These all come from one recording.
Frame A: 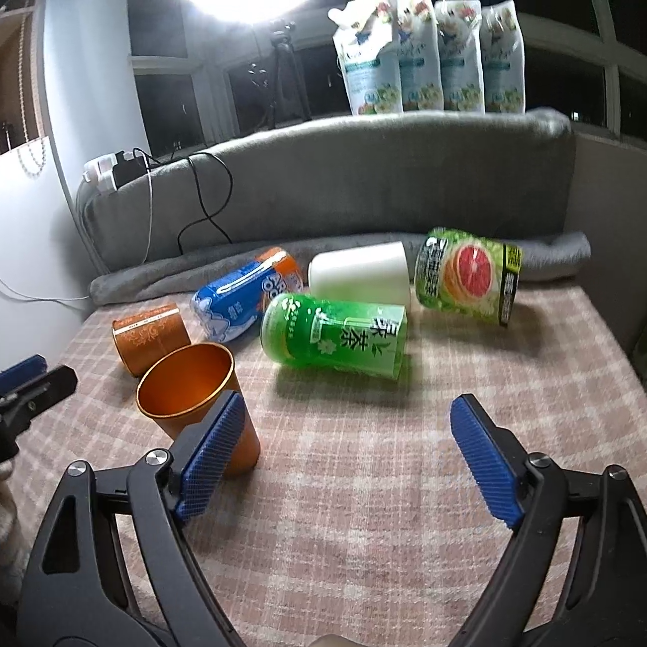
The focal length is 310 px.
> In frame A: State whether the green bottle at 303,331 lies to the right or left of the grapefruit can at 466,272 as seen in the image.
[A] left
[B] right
[A]
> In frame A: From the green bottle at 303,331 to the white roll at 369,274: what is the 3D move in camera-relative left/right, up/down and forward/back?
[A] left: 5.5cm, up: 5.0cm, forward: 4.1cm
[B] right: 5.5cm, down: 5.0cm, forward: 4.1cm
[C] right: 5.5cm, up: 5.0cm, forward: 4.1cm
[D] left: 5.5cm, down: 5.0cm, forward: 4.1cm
[C]
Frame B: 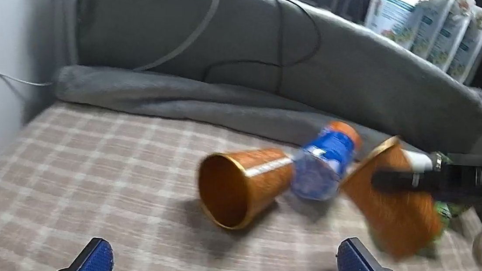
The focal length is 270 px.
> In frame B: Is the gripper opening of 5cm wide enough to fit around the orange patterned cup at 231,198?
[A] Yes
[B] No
[B]
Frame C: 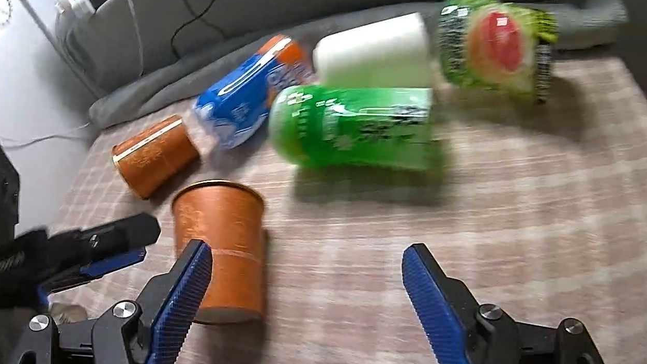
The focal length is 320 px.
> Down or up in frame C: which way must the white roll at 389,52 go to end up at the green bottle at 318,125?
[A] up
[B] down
[B]
